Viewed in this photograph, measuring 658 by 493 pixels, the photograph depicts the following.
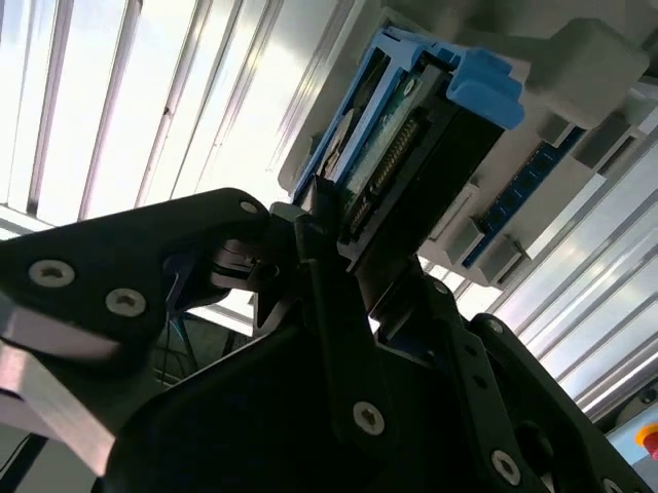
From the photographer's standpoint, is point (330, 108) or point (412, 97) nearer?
point (412, 97)

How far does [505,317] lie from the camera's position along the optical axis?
0.384 m

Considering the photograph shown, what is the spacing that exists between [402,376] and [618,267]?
0.358m

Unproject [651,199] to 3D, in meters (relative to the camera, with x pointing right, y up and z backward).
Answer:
(0.258, 0.036, -0.320)

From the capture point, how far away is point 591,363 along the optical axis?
0.410 meters

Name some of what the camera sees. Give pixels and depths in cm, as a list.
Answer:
- disk [411,134]: 10.7 cm

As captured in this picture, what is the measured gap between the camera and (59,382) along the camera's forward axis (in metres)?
0.061

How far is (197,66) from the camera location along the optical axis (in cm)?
27.9

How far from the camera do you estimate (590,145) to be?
0.284 metres

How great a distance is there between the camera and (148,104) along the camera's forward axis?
292mm

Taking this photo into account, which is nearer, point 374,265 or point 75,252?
point 75,252

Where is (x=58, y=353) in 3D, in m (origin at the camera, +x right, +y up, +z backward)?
(-0.042, -0.017, -0.064)

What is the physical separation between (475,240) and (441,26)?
15.3cm

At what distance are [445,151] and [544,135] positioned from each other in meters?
0.229

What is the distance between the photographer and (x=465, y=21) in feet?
0.836

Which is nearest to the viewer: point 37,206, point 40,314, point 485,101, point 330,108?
point 40,314

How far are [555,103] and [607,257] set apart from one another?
0.854ft

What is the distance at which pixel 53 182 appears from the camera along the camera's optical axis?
0.324 m
